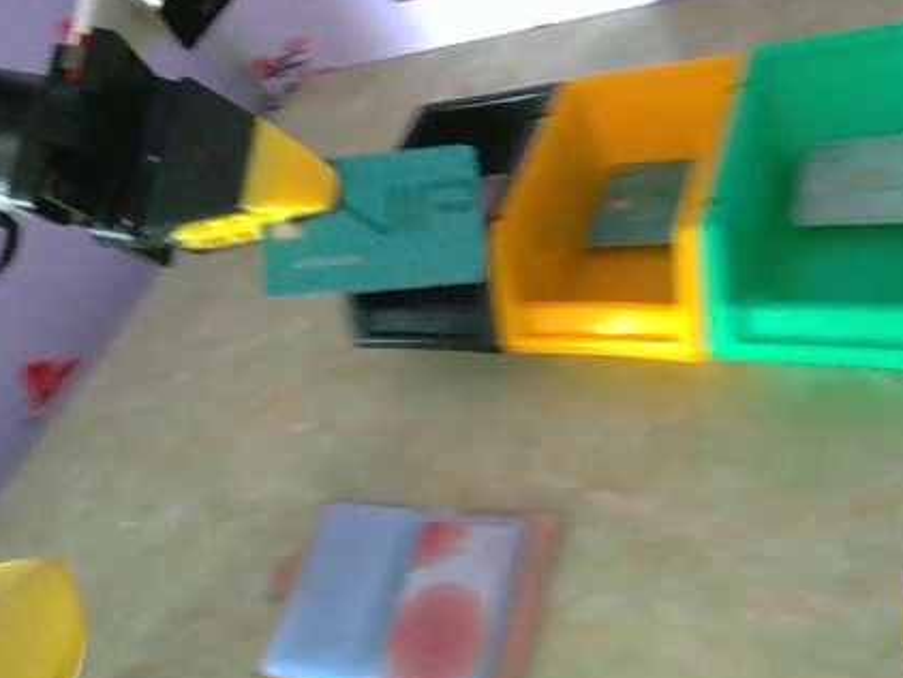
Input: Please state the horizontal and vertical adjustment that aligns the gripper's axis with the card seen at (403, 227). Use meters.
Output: left: 0.031 m and down: 0.050 m
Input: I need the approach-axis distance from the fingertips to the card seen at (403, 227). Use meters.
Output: around 0.233 m
